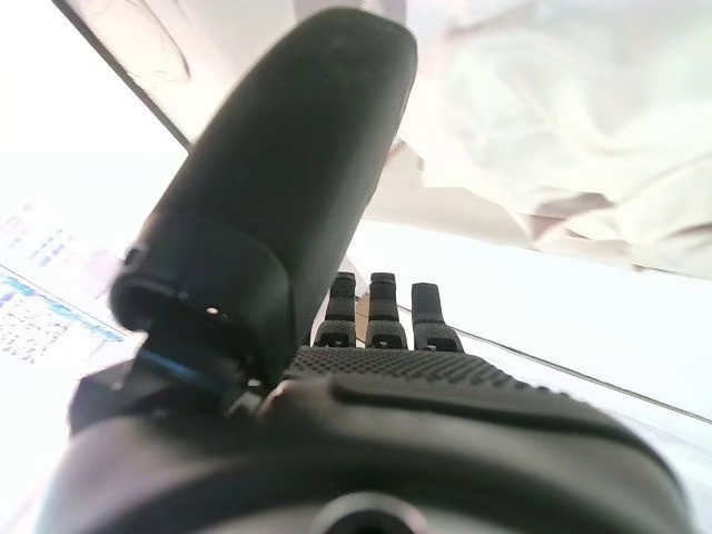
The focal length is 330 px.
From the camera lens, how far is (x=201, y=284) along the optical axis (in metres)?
0.045

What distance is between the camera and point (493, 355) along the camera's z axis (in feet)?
2.422

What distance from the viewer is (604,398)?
0.579 meters

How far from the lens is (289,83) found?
0.198 ft

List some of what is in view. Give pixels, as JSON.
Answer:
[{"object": "beige cloth", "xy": [533, 124]}]

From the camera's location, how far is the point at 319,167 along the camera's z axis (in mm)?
56

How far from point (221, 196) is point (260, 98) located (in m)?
0.021

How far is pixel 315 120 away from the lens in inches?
2.29

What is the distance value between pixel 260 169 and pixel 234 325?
2.4 cm

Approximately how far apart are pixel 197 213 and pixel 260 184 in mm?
10

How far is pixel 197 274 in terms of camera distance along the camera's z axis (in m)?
0.045

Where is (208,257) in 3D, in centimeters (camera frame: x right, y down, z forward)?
(-1.7, -0.1, 4.6)

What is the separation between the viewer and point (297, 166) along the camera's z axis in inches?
2.15

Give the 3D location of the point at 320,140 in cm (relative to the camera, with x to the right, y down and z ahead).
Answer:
(-0.1, -2.1, 5.7)
